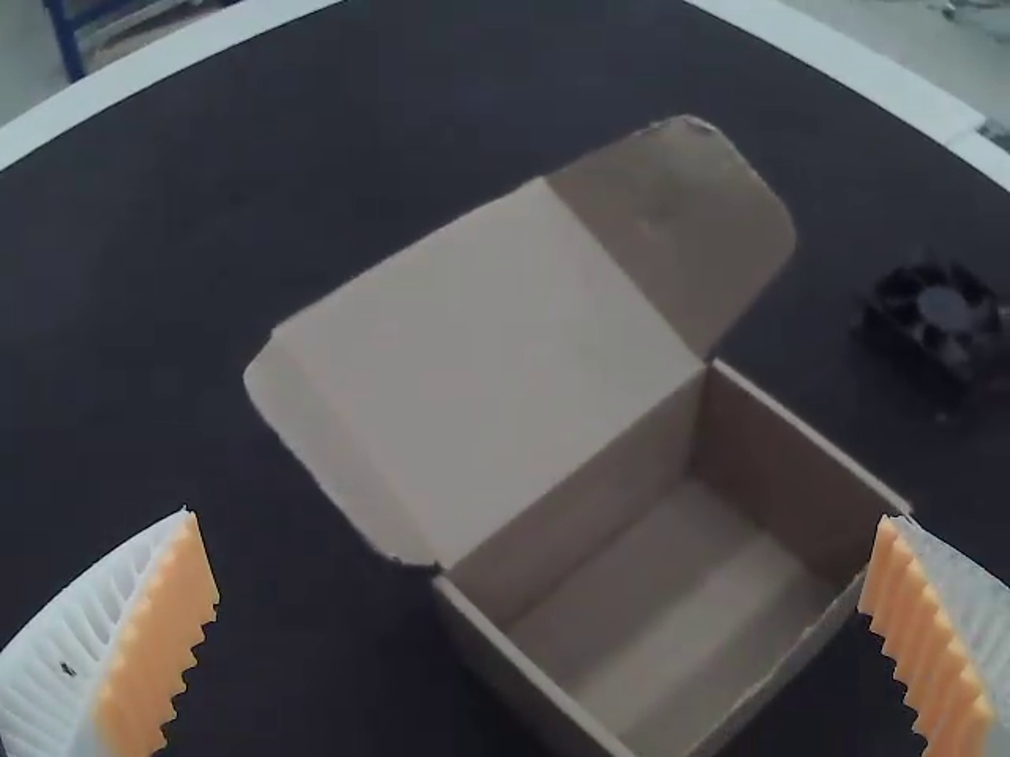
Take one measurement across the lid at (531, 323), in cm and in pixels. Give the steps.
Actual size ≈ 12.4 cm
Opposite edges: (454, 223), (619, 435)
Apparent size = √((619 − 454)² + (435 − 223)²) = 269 px
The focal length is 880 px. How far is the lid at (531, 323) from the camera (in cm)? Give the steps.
Depth = focal length × actual size ÷ apparent size = 880 × 12.4 ÷ 269 = 40.6 cm
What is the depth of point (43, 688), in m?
0.09
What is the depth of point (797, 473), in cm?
40.2
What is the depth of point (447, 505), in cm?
35.6
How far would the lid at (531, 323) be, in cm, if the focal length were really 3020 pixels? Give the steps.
Depth = focal length × actual size ÷ apparent size = 3020 × 12.4 ÷ 269 = 139.2 cm
